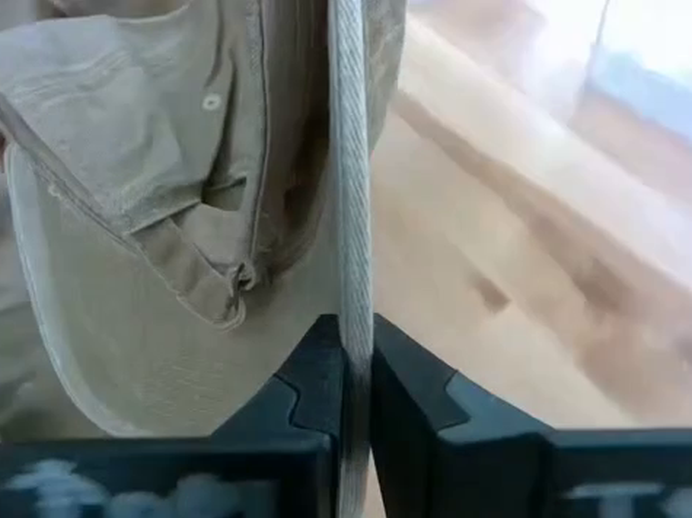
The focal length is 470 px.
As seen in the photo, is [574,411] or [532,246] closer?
[574,411]

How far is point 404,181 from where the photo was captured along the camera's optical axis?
0.851ft

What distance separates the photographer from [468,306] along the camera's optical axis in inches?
8.81

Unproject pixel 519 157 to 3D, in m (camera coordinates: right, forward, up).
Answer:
(0.090, 0.253, 0.053)

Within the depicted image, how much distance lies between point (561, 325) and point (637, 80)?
0.473ft

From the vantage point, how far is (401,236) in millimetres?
245

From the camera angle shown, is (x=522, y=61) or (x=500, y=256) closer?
(x=500, y=256)

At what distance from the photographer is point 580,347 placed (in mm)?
207

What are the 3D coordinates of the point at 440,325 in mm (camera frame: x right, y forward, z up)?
(43, 222, -31)

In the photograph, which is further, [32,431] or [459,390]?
[32,431]

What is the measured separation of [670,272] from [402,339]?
0.180 m

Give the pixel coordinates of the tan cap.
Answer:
[127, 122]

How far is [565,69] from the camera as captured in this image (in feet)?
0.894

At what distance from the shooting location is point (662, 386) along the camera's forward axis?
196mm

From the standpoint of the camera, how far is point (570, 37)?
282mm

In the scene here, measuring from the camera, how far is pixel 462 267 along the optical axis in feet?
0.762

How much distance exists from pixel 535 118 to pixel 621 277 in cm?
9.7
